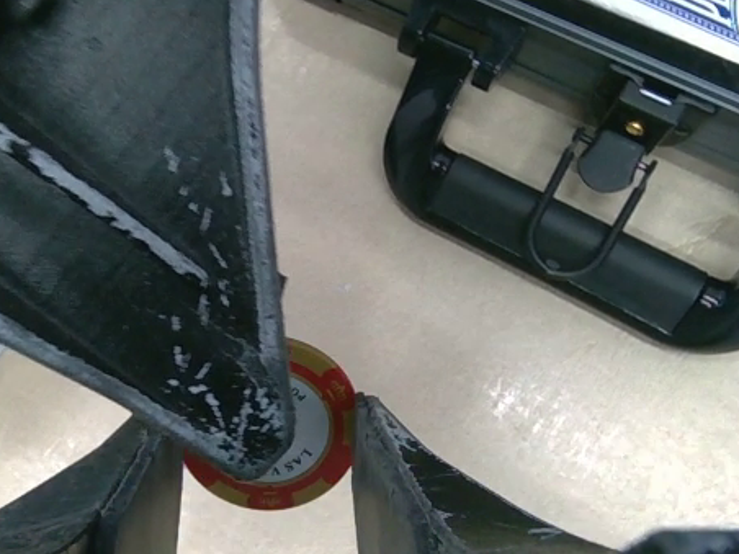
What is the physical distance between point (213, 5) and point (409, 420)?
7.31 inches

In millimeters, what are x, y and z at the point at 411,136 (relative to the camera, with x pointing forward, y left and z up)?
(243, -13, 47)

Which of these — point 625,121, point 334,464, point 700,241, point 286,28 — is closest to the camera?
point 334,464

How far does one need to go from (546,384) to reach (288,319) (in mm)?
94

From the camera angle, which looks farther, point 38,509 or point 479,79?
point 479,79

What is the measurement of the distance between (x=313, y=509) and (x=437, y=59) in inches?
6.30

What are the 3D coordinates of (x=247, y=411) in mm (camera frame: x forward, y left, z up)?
(114, 20, -22)

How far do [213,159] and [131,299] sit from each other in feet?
0.080

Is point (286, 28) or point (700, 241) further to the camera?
point (286, 28)

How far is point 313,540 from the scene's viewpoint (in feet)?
0.825

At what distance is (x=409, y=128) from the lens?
0.798 feet

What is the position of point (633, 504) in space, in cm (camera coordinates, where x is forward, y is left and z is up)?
(24.6, -8.6, -7.6)

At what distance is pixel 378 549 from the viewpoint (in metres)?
0.104

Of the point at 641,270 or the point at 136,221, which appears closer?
the point at 136,221

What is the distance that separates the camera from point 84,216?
9.8 cm

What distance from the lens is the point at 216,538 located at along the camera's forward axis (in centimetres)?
25.4

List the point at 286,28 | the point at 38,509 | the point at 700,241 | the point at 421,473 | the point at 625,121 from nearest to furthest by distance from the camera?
1. the point at 38,509
2. the point at 421,473
3. the point at 625,121
4. the point at 700,241
5. the point at 286,28

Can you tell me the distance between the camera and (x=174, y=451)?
0.381ft

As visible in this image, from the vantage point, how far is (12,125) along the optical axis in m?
0.089

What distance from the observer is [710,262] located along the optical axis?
0.253 m

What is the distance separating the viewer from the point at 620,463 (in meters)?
0.248

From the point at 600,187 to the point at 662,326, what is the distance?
4.8cm
